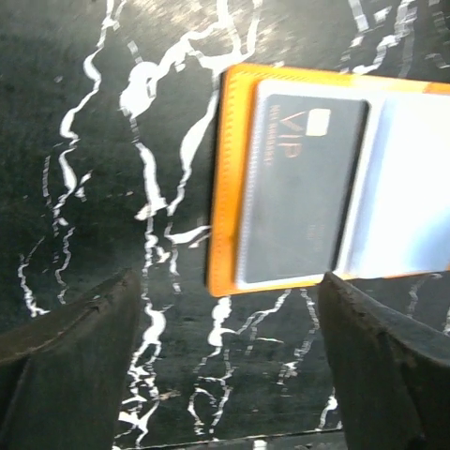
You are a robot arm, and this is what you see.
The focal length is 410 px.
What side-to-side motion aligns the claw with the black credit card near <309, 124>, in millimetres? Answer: 35 mm to the right
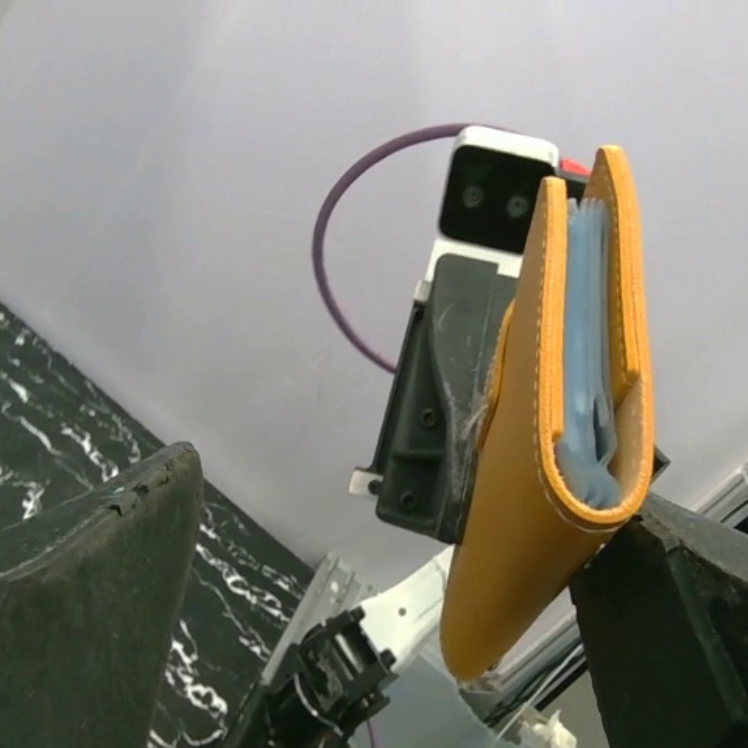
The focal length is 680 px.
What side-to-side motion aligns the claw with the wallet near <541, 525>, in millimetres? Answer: 25 mm to the right
